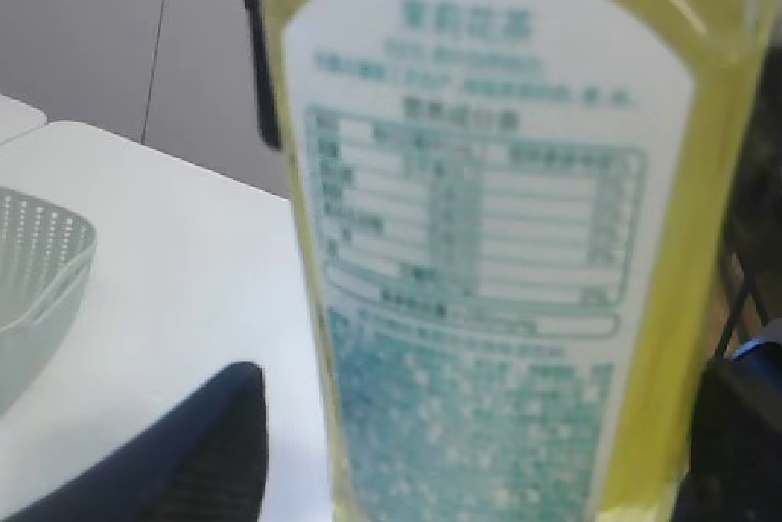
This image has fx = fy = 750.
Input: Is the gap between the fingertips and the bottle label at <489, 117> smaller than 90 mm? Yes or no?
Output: yes
